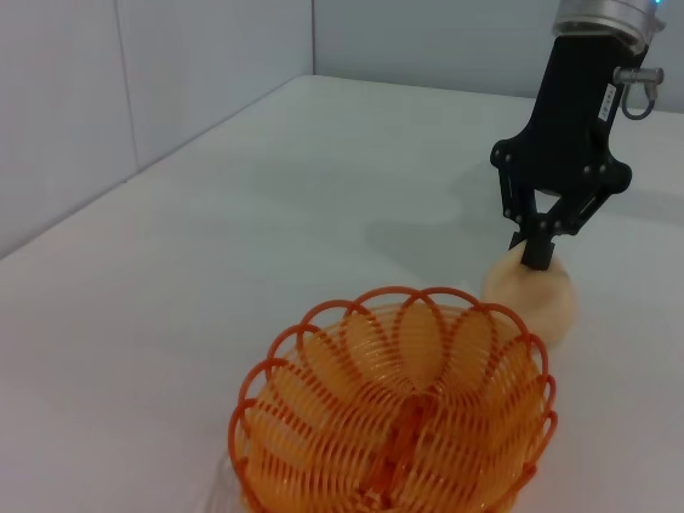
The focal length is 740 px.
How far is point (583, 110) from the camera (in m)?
0.41
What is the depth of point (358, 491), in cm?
31.8
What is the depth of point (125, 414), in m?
0.38
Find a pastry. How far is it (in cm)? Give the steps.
Position in the image: (535, 298)
Opposite edges: (498, 261), (575, 319)
Size in pixels = √((575 - 498)² + (319 - 261)²) = 96 px
Physical size ≈ 5.7 cm
Depth = focal length · physical size / size in pixels = 740 · 5.7 / 96 = 43.9 cm
